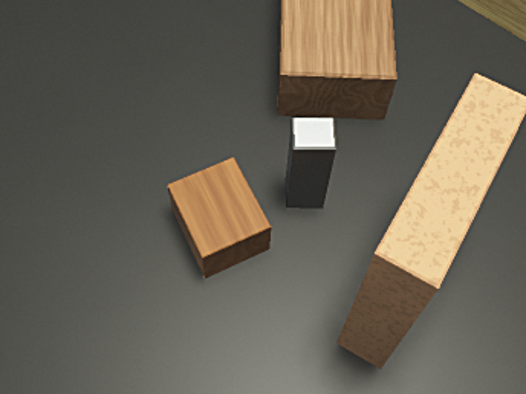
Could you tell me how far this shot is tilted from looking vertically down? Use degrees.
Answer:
26°
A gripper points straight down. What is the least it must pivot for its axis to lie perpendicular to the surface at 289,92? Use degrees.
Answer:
90°
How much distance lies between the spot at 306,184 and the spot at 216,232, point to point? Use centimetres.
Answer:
4.3 centimeters
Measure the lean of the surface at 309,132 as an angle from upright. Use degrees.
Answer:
90°
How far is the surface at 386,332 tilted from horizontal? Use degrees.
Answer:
90°
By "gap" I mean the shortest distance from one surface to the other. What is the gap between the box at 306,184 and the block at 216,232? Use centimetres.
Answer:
1.5 centimeters
